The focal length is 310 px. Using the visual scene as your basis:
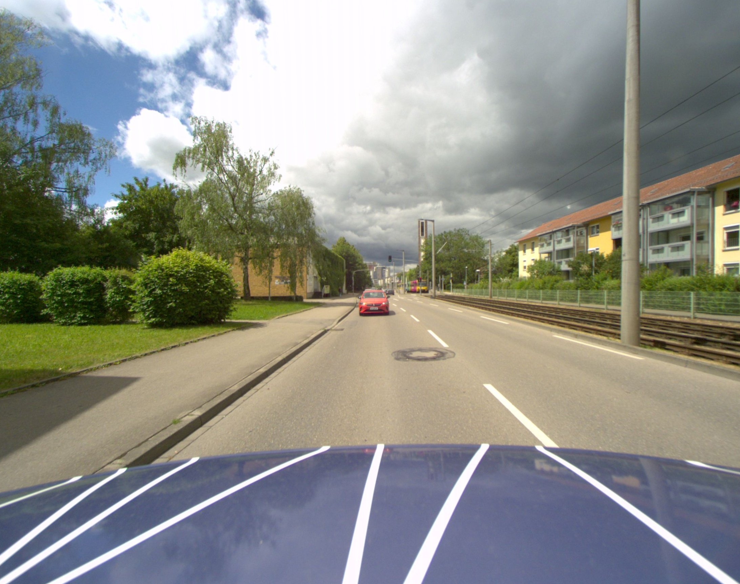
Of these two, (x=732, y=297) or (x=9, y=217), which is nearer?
(x=732, y=297)

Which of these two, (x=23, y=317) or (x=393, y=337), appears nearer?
(x=393, y=337)

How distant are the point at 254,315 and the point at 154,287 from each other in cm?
595

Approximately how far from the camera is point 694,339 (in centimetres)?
803

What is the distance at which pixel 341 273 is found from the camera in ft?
226

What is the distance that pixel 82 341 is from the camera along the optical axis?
28.6 ft

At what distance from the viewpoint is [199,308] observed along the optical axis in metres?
10.4

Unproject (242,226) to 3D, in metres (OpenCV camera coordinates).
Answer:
(-11.20, -5.81, 27.82)

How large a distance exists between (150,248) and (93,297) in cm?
1943

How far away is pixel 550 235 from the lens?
4119 centimetres

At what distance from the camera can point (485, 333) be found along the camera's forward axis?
9.95 meters

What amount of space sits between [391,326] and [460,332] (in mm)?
3168

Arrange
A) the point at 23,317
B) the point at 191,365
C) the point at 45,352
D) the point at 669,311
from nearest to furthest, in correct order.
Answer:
the point at 191,365
the point at 45,352
the point at 23,317
the point at 669,311

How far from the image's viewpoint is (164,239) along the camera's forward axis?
27026mm

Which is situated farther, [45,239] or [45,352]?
[45,239]

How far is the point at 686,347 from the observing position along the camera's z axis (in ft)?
26.5

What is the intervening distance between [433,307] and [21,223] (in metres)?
24.1

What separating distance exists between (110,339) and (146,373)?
4.49 metres

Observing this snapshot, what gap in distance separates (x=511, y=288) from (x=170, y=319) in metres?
35.4

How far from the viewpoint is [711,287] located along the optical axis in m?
13.6

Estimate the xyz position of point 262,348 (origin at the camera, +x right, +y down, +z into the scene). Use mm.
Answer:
(-2841, 1498, 8380)

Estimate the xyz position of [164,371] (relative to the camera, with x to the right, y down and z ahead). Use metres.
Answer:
(-3.95, 1.53, 6.14)

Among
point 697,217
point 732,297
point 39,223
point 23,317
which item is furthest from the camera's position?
point 697,217
